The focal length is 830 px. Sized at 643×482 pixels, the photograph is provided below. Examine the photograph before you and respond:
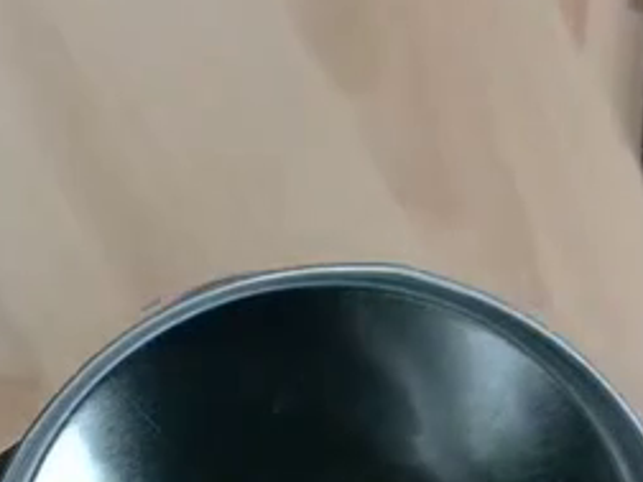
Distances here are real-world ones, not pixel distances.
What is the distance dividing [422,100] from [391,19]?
2.6 cm

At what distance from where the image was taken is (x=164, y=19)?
0.789ft

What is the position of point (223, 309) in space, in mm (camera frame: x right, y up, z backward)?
(-12, -8, -96)

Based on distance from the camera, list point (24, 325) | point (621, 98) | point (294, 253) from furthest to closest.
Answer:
point (621, 98), point (294, 253), point (24, 325)

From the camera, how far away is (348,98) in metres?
0.25

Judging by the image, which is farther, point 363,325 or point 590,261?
point 590,261

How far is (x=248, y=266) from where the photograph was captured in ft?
0.78

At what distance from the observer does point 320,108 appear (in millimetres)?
251

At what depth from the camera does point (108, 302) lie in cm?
22.7

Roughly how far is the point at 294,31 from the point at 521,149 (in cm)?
8.0

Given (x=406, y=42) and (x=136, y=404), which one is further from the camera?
(x=406, y=42)

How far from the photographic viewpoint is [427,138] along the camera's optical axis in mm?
260

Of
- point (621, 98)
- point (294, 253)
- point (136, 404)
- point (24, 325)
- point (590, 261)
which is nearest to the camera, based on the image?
point (136, 404)

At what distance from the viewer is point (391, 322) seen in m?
0.10

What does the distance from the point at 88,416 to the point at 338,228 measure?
162 mm

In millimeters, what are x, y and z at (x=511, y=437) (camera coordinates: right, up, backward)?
(23, -24, -101)

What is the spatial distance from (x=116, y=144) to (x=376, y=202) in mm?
79

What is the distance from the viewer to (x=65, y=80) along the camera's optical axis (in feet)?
0.76

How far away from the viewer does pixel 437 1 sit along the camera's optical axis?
0.27 m

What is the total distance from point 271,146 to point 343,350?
15.2 cm

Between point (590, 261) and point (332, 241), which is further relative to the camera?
point (590, 261)

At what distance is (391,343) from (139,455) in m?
0.03

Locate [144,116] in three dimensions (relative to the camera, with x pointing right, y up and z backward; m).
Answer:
(-0.051, 0.035, -0.236)
